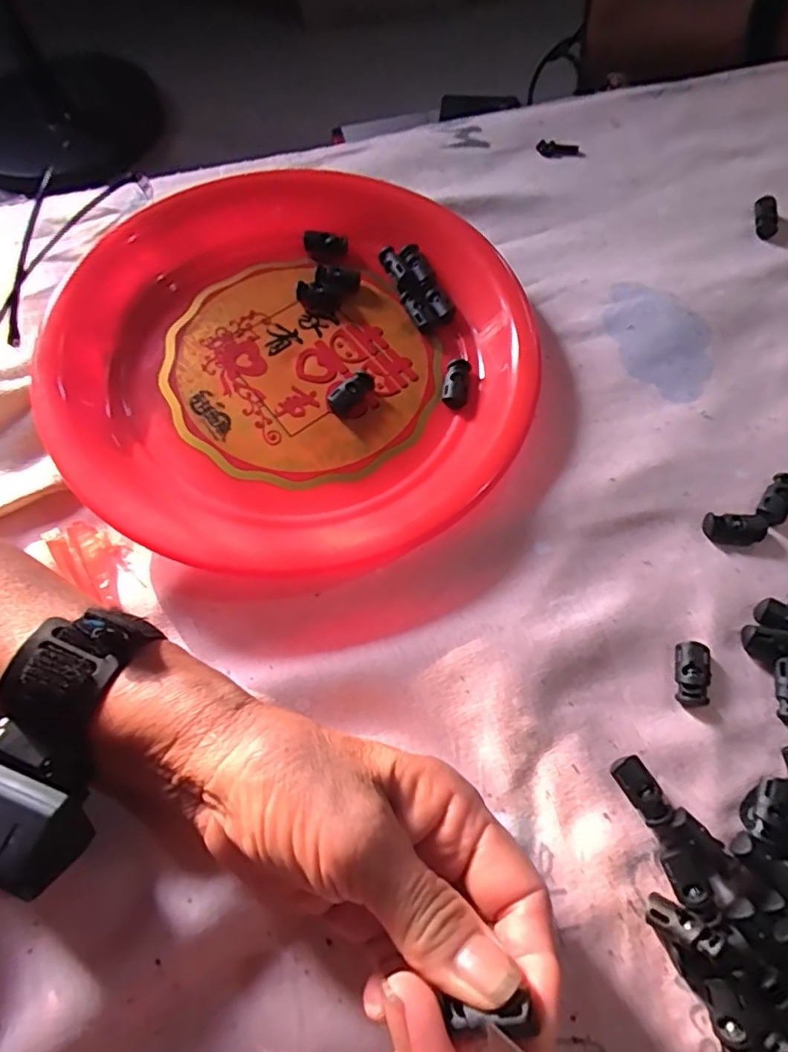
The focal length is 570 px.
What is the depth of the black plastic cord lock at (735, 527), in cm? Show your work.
Endpoints: (701, 527), (768, 530)
Actual size ≈ 3.3 cm
Apparent size = √((768 − 701)² + (530 − 527)²) = 67 px
Distance from the camera = focal length × actual size / apparent size = 570 × 3.3 / 67 = 28.1 cm
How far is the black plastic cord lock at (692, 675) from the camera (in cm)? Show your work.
Endpoints: (692, 640), (692, 709)
Actual size ≈ 3.1 cm
Apparent size = 709 − 640 = 69 px
Distance from the camera = focal length × actual size / apparent size = 570 × 3.1 / 69 = 25.6 cm
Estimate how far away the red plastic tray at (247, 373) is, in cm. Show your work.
Endpoints: (31, 373), (542, 373)
Actual size ≈ 28.1 cm
Apparent size = 542 − 31 = 511 px
Distance from the camera = focal length × actual size / apparent size = 570 × 28.1 / 511 = 31.3 cm
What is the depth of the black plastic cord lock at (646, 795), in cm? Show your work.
Endpoints: (619, 760), (664, 823)
Actual size ≈ 3.3 cm
Apparent size = √((664 − 619)² + (823 − 760)²) = 77 px
Distance from the camera = focal length × actual size / apparent size = 570 × 3.3 / 77 = 24.4 cm
